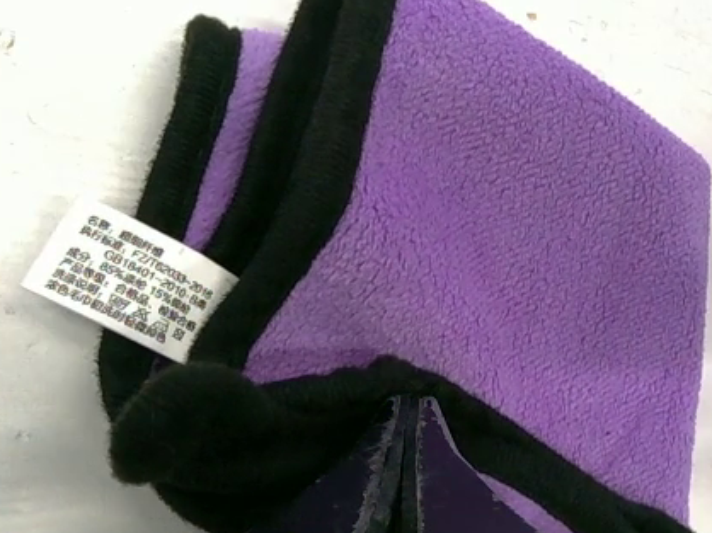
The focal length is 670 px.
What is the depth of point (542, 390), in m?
0.168
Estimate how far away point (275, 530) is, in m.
0.080
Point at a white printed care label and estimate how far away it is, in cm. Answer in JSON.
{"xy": [106, 266], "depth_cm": 12.8}
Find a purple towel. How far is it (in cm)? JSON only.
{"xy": [462, 223], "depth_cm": 15.4}
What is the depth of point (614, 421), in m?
0.178
